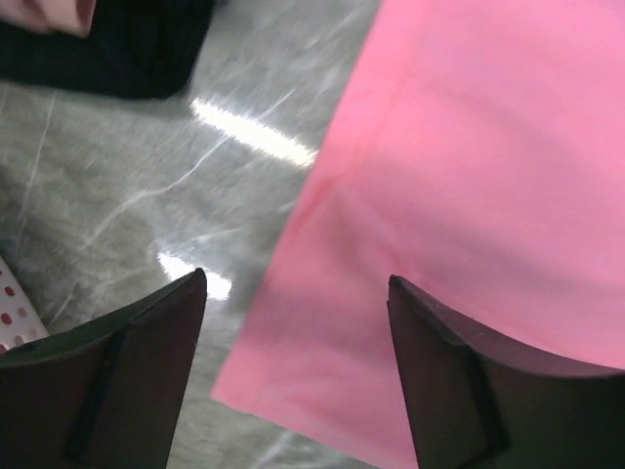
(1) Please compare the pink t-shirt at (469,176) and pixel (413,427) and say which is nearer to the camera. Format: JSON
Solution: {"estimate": "pixel (413,427)"}
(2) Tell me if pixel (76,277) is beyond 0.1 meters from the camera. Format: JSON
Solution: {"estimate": true}
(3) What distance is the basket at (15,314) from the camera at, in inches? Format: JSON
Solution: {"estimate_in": 6.7}
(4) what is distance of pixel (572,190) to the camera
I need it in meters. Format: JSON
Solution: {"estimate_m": 0.184}
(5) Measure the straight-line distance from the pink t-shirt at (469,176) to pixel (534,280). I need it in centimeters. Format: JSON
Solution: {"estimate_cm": 6.3}
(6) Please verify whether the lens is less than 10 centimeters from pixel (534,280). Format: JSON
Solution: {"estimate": false}
